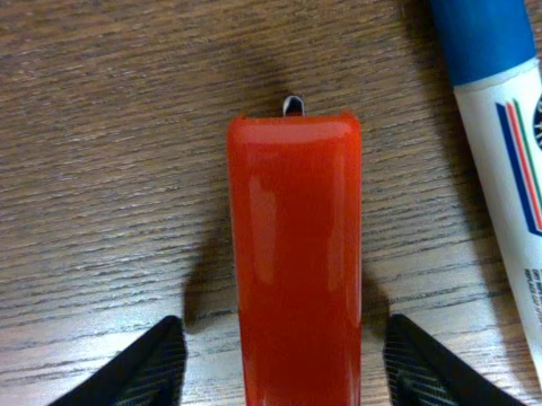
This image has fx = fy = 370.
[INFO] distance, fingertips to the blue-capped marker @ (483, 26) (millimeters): 81
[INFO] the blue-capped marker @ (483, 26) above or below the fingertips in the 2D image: above
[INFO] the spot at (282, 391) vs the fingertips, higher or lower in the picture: lower
